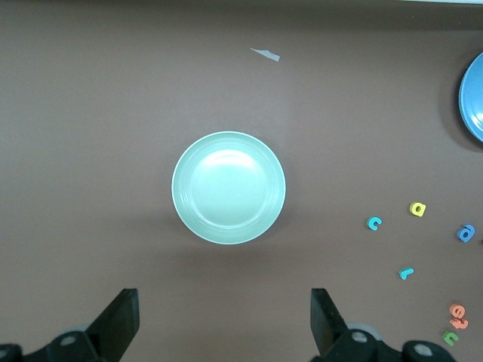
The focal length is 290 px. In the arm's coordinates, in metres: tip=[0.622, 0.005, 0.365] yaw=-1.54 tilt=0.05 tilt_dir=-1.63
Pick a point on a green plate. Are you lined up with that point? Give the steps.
Green plate: at (229, 187)
Going straight down, the gripper lands at: (228, 200)
Offset right in the image ≈ 0.001 m
Offset up in the image ≈ 0.024 m
Image right, in the arm's axes = (cos(yaw), sin(yaw)) = (cos(-1.54), sin(-1.54)) = (0.031, -1.000)
Image up, in the arm's axes = (-sin(yaw), cos(yaw)) = (1.000, 0.031)
Move = offset right · image right + offset up · image up = 0.001 · (0.031, -1.000) + 0.024 · (1.000, 0.031) = (0.024, 0.000) m
New position = tip + move = (0.622, 0.005) + (0.024, 0.000) = (0.646, 0.005) m
Distance to move = √(0.024² + 0.000²) = 0.024 m
Lined up (within 0.02 m)? 0.024 ≥ 0.02, so no
